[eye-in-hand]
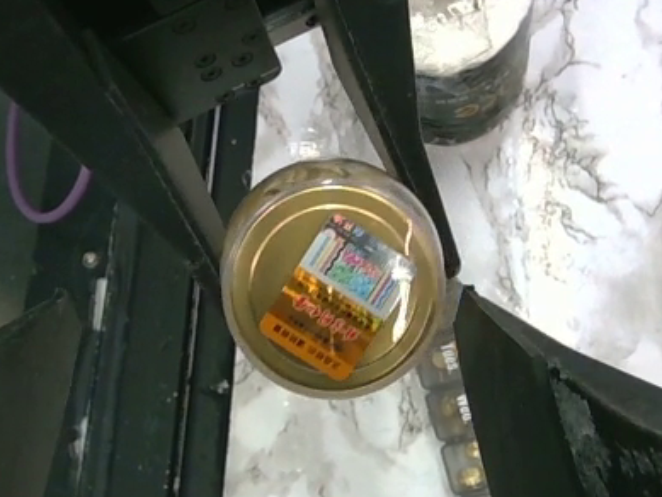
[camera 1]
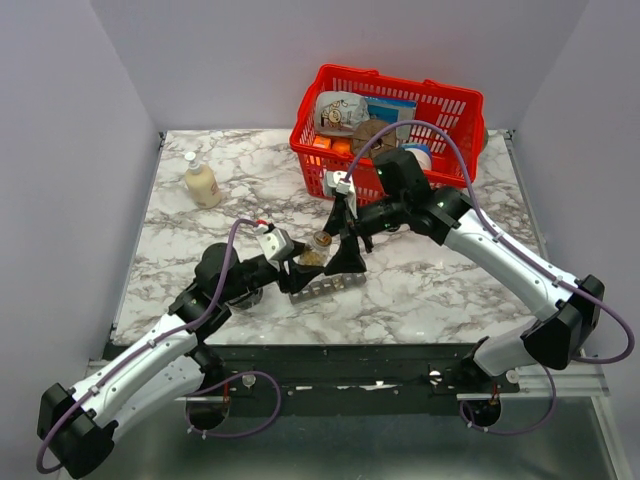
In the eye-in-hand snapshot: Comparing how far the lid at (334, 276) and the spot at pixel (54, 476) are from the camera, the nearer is the lid at (334, 276).
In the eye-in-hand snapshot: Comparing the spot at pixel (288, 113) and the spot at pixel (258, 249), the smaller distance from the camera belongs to the spot at pixel (258, 249).
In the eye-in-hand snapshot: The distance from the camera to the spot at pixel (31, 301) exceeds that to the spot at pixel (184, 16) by 30.1 cm.
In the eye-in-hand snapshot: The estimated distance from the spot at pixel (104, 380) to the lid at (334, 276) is 36.7 cm.
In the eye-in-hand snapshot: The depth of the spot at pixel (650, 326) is 38.9 cm.
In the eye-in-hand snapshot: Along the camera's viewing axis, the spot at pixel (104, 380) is 44.2 cm out.
